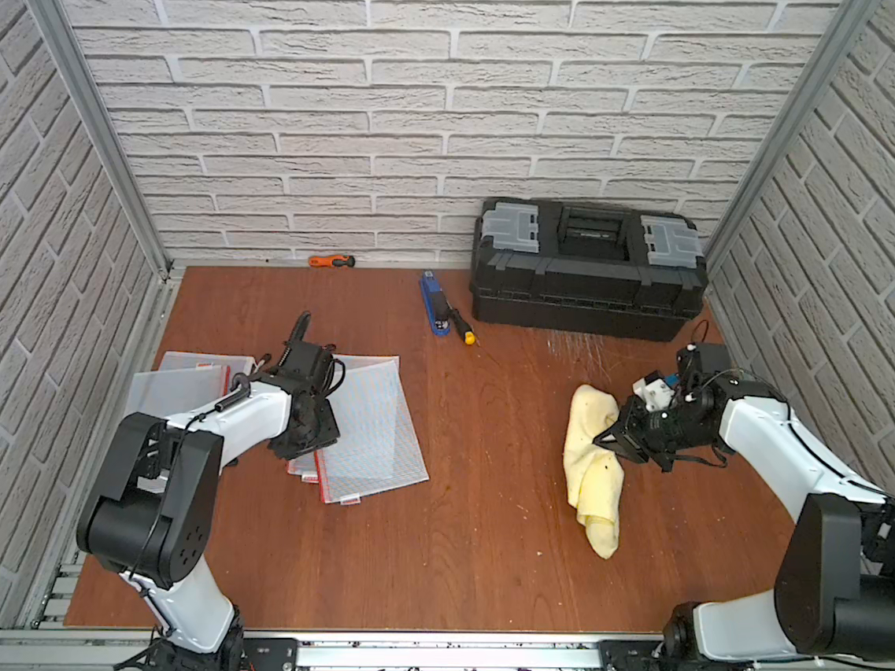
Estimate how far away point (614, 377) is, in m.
1.061
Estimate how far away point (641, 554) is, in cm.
85.7
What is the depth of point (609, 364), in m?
1.076
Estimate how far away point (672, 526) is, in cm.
88.5
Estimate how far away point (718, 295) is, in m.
1.248
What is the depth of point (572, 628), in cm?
79.7
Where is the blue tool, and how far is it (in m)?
(439, 314), 1.091 m
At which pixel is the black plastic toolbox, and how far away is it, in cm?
(617, 276), 98.7 cm
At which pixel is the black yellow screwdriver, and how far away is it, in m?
(467, 336), 1.087 m
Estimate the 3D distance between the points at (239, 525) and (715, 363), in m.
0.719
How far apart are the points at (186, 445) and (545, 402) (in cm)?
68.9
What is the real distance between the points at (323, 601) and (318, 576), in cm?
3.5
